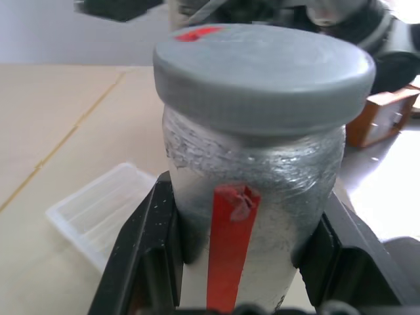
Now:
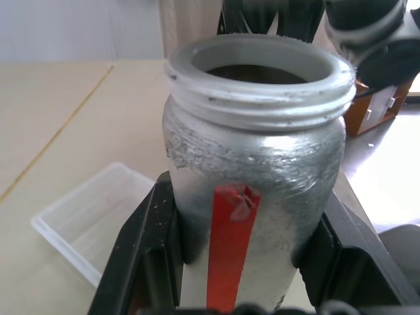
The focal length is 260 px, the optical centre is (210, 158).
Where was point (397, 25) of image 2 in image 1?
moved
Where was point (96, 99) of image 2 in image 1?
[108, 102]
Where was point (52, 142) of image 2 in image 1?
[65, 141]
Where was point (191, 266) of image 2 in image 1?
on the gripper
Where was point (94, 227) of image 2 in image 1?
[104, 221]
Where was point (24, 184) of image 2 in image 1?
[38, 179]
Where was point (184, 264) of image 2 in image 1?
on the gripper
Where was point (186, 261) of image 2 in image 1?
on the gripper
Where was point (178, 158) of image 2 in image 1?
on the gripper
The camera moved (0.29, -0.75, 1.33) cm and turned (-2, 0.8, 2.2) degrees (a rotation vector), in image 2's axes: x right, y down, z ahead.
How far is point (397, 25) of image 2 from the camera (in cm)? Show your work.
Same point in image 1: it moved, so can't triangulate
Estimated depth ≈ 23.5 cm
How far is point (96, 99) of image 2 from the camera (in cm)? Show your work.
Same point in image 1: (108, 102)
Lens distortion: small
Without the rotation = (108, 102) rotated by (2, -0.8, -2.2) degrees = (101, 96)
Shift in x = 101 - 96 = 5 px, too small to triangulate
Estimated depth ≈ 47.2 cm
